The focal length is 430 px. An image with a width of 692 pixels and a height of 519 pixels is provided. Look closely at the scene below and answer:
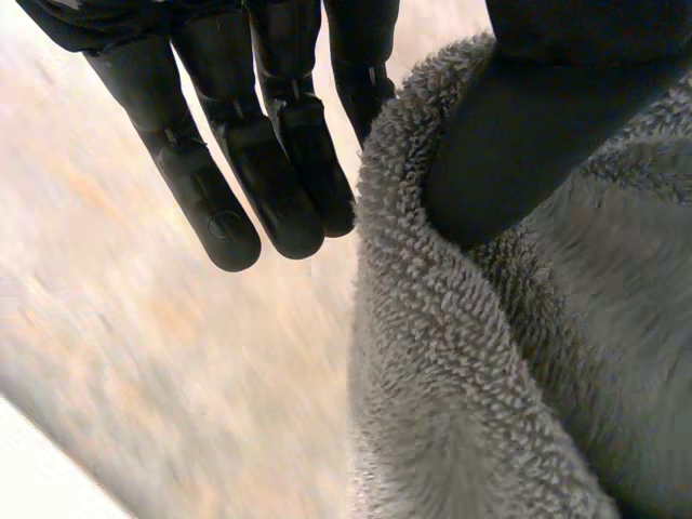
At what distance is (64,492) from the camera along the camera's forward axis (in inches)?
16.45

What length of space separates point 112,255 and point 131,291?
0.047 meters

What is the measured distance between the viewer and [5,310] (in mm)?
471

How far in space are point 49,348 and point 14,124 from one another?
272mm

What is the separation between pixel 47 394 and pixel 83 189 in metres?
0.232

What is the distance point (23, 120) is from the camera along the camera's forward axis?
1.657 feet

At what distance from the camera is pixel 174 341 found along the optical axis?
1.535 ft

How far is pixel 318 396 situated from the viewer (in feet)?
1.512

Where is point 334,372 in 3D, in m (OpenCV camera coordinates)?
(-0.014, 0.120, 0.465)

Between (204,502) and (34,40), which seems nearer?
(204,502)

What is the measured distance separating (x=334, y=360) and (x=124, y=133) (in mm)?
366

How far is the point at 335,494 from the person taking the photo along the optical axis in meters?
0.446

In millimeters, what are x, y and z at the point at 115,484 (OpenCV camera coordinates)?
(-245, 235, 444)

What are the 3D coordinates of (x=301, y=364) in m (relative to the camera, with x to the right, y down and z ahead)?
(-0.050, 0.112, 0.466)

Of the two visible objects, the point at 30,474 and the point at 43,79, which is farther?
the point at 43,79

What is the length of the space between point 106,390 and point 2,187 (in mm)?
270

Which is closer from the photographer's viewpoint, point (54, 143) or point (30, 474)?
point (30, 474)

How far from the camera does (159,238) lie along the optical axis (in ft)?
1.592

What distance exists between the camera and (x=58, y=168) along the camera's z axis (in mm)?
497

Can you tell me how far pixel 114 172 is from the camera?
0.497 metres

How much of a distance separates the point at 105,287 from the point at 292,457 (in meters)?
0.282
